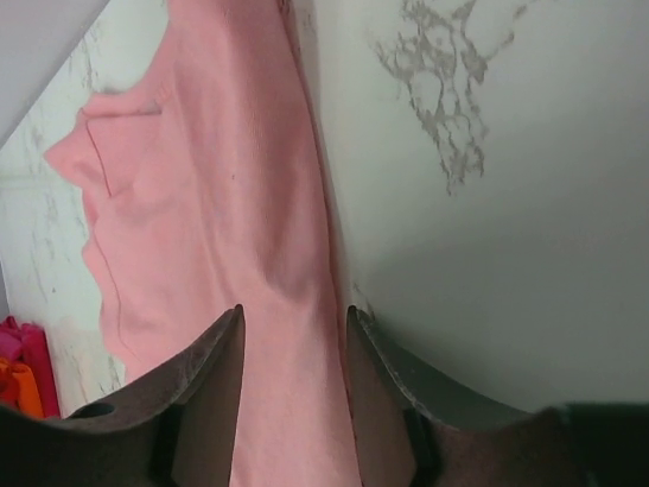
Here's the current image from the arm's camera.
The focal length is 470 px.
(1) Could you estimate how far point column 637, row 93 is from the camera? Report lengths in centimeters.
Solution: It's 9.3 centimeters away.
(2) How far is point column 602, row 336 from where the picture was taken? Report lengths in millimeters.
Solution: It's roughly 102 millimeters from the lens.
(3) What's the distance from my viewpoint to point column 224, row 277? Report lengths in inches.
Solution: 7.0 inches from the camera.
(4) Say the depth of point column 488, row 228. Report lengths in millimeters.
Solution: Close to 118 millimeters.
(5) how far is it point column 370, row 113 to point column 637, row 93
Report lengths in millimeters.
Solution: They're about 67 millimeters apart.
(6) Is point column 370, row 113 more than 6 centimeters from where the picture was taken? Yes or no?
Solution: Yes
